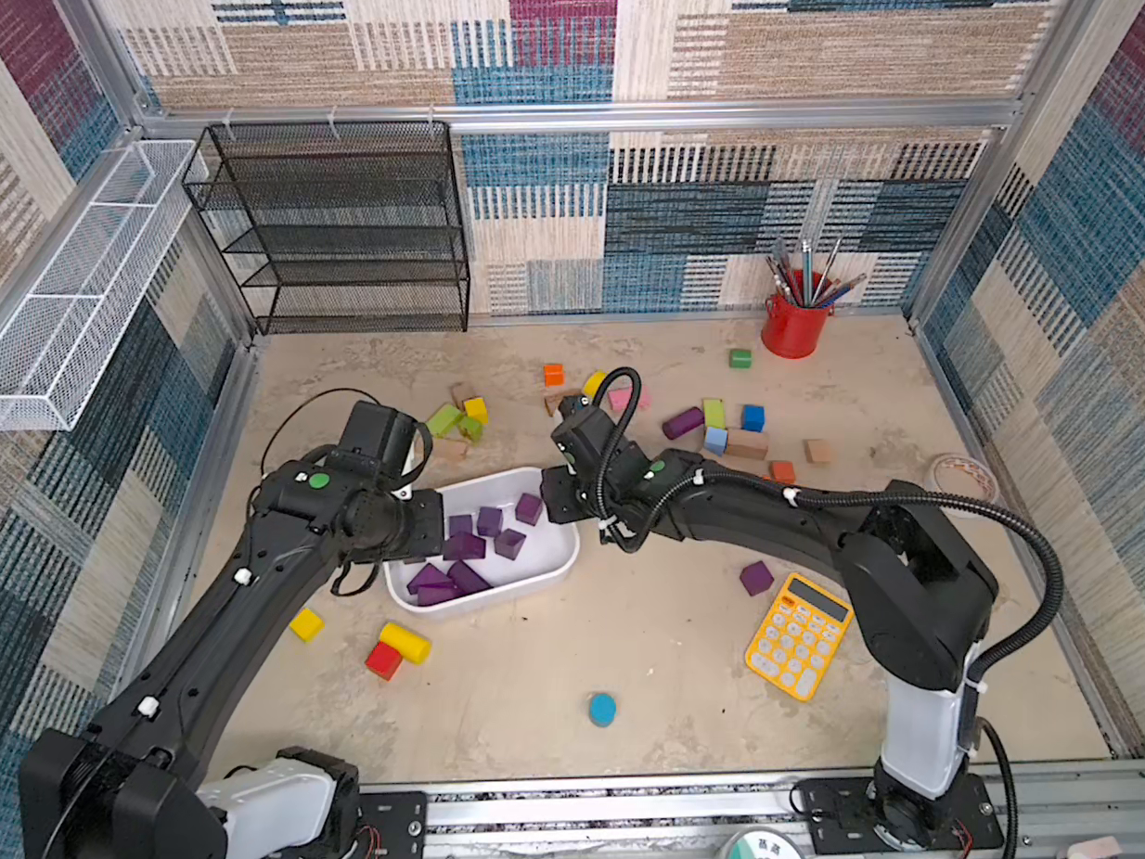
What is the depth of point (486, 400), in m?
1.098
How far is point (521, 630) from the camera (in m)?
0.893
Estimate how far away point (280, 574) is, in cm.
49.8
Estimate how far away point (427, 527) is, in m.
0.715
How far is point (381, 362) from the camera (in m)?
1.181
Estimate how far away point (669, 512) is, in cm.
65.1
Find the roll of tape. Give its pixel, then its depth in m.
(954, 474), 1.023 m
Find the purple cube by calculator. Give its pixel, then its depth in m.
(758, 583), 0.915 m
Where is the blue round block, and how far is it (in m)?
(603, 709), 0.813 m
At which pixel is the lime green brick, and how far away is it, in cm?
(444, 418), 108.8 cm
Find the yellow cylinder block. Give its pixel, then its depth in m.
(418, 649), 0.855 m
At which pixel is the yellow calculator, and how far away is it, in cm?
(796, 645), 86.2 cm
